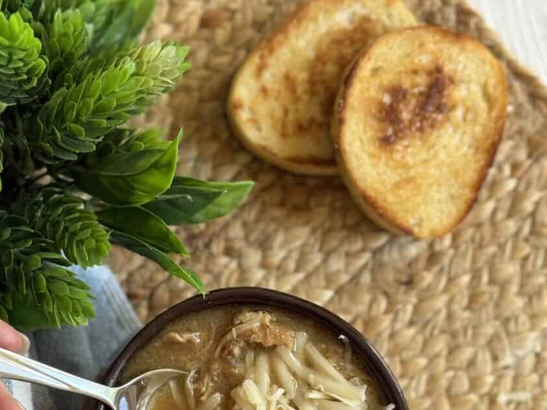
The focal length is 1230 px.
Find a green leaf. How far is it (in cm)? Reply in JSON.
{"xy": [197, 200], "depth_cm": 47.5}
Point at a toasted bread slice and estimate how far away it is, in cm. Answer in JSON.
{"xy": [420, 128], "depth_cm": 57.7}
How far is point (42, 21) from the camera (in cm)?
43.2
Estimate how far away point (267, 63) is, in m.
0.581
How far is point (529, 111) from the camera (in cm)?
60.2
